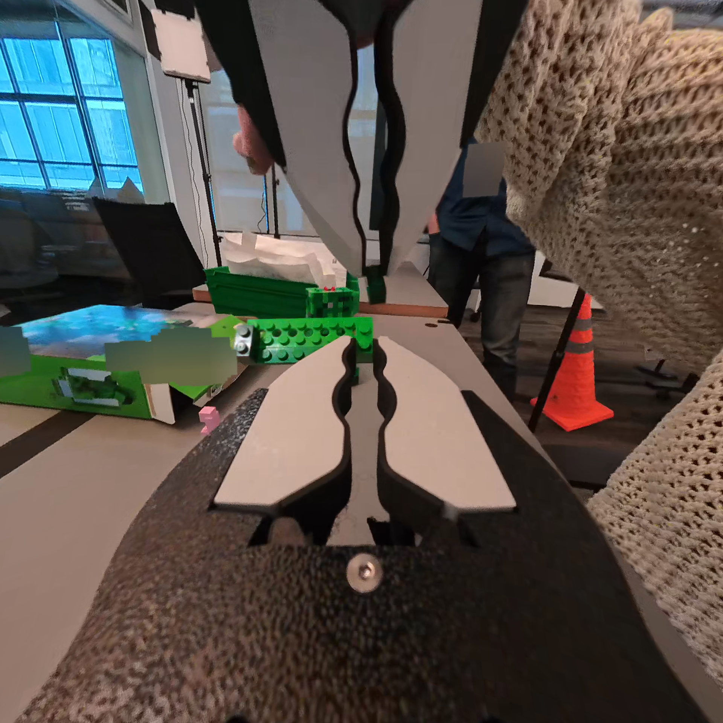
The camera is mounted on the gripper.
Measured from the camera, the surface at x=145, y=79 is 11 feet away.
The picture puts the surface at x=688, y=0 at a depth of 8 feet.
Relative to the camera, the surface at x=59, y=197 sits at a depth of 10 feet.
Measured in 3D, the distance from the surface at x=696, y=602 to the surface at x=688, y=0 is 15 feet.
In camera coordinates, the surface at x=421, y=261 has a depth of 13 feet.
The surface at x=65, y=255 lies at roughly 9 feet from the camera.
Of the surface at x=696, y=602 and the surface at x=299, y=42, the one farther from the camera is the surface at x=696, y=602.
